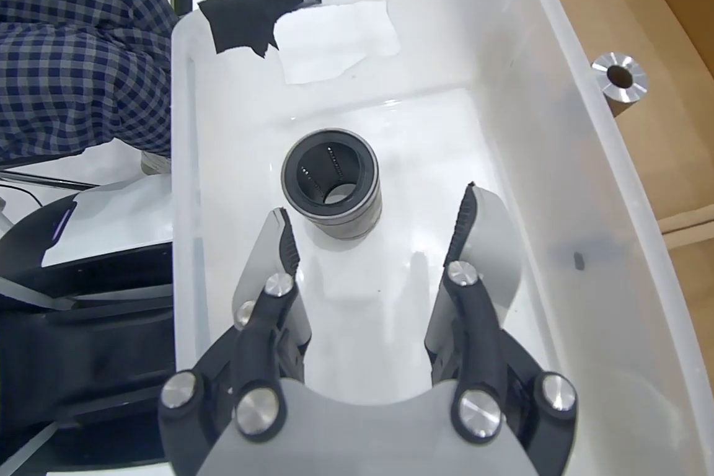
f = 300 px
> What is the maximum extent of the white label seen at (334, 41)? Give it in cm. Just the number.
7.0
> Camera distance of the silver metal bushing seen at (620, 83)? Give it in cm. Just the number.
18.6
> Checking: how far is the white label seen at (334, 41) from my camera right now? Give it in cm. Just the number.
17.9
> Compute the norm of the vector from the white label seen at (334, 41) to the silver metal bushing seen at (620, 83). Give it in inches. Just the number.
7.4
